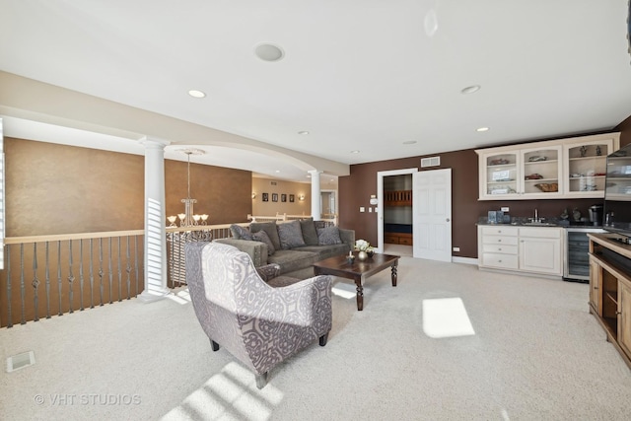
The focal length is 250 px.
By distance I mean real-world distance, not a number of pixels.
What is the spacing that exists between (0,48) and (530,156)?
680 centimetres

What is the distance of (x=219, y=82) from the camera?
94.0 inches

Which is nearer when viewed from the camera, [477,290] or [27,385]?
[27,385]

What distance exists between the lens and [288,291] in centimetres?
178

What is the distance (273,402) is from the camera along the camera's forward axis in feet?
5.00

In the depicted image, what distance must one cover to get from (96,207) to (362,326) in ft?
18.7

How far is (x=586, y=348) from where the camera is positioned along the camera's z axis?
81.0 inches

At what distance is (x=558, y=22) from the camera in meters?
1.64

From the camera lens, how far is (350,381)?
5.60 ft

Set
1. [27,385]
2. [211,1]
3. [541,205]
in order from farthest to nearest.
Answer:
[541,205] → [27,385] → [211,1]

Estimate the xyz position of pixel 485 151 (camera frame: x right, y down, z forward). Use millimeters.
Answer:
(3229, -1123, 4680)

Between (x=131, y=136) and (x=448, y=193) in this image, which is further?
(x=448, y=193)

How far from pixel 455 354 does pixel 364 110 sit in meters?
2.72

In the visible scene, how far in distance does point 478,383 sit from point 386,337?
2.44 feet

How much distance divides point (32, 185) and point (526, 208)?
895cm

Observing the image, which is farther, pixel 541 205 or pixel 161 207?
pixel 541 205

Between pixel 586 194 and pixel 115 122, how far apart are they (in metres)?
6.77

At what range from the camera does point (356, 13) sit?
1539mm

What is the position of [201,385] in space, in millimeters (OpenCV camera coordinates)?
(-778, 1192, 1684)

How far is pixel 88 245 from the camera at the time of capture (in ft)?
16.5

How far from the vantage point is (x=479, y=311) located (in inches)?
110

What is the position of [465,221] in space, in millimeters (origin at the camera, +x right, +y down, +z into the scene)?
(3210, 232, 5262)

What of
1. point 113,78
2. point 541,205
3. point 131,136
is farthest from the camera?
point 541,205
